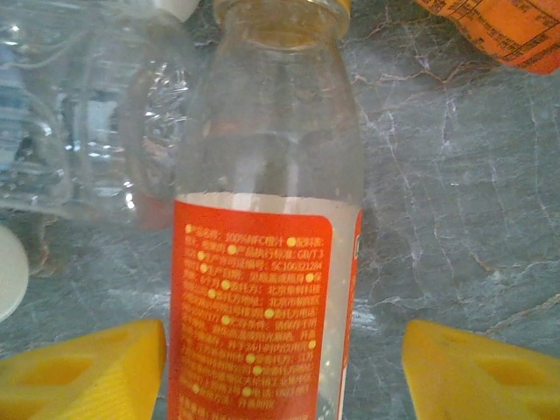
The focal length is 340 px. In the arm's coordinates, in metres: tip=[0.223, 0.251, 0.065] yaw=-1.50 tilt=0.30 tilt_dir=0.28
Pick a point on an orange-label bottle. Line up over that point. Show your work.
Orange-label bottle: pixel (263, 263)
Where the gripper would land: (284, 335)
Offset right in the picture: about -0.004 m
Offset up in the picture: about 0.022 m
Picture right, in the arm's axes = (cos(yaw), sin(yaw)) = (cos(-1.50), sin(-1.50)) = (0.071, -0.997)
Picture up, in the arm's axes = (-sin(yaw), cos(yaw)) = (0.997, 0.071)
Move = offset right * picture right + offset up * picture up = -0.004 * (0.071, -0.997) + 0.022 * (0.997, 0.071) = (0.022, 0.006) m
Goal = tip + move = (0.223, 0.251) + (0.022, 0.006) = (0.245, 0.257) m
Length of the move = sqrt(0.022^2 + 0.006^2) = 0.023 m
Already lined up (within 0.02 m)? 0.023 >= 0.02, so no
